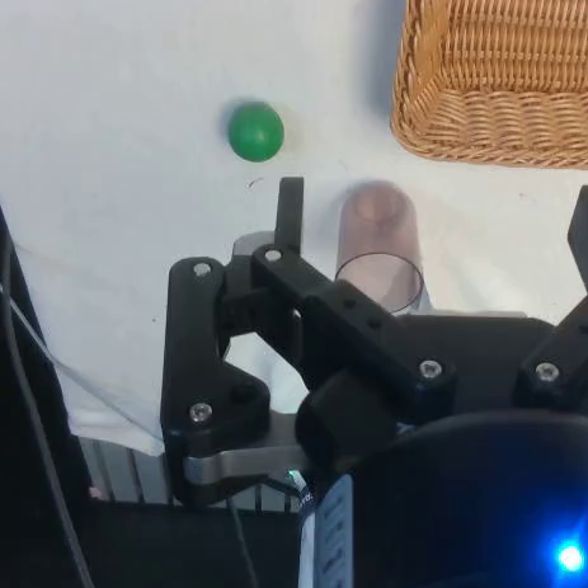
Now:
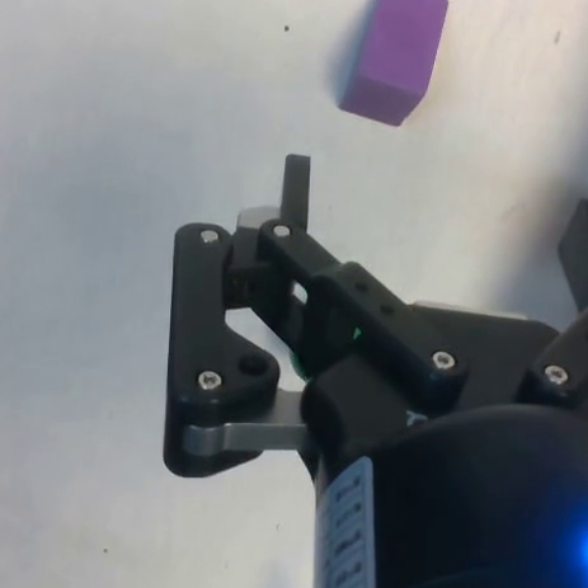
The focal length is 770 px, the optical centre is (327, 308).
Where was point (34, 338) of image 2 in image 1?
[65, 157]
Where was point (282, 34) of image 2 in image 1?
out of view
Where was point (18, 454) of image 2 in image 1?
[76, 249]
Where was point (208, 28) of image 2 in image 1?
out of view
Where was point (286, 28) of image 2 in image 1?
out of view
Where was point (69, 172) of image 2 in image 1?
[57, 29]
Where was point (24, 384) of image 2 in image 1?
[67, 193]
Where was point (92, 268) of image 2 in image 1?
[89, 98]
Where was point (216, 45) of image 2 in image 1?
out of view
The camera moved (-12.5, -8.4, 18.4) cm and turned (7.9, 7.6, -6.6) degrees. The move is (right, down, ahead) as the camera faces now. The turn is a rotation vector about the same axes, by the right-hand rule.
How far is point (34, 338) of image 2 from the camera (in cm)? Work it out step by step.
In image 1: (65, 157)
Lens distortion: small
Corrected for the turn = (65, 157) rotated by (-7.9, -7.6, 6.6) degrees = (-34, 224)
Shift in y = 224 - 338 = -114 px
Pixels from centre = 224 - 308 = -84 px
Depth = (focal length × move down - pixels from centre × move ahead) / shift = (770 × (-8.4) - (-84) × 18.4) / (-114) = (-6468 - (-1545.6)) / (-114) = -4922.4 / (-114) = 43.2 cm
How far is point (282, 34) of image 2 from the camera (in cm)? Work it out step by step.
In image 1: out of view, so can't triangulate
Depth by eye ≈ 33.0 cm
